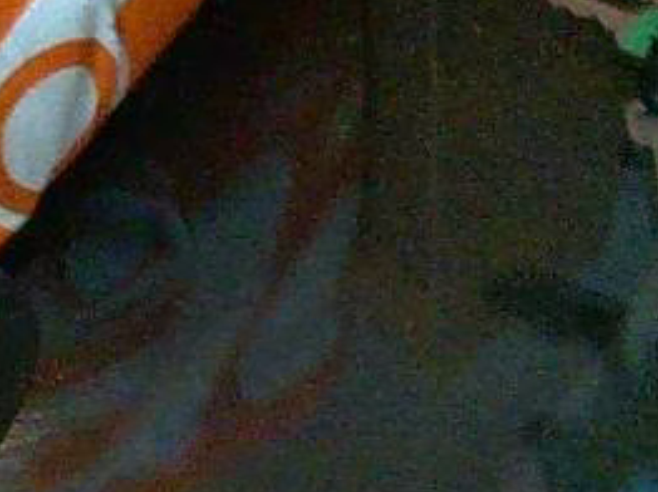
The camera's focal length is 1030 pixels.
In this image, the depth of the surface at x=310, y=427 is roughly 292 millimeters.
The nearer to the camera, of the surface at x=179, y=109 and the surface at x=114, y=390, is the surface at x=114, y=390.
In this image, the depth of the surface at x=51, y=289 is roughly 321 millimeters.
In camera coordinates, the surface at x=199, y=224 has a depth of 330 millimeters.
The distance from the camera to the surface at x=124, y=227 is 331 millimeters.
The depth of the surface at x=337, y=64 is 362 millimeters.
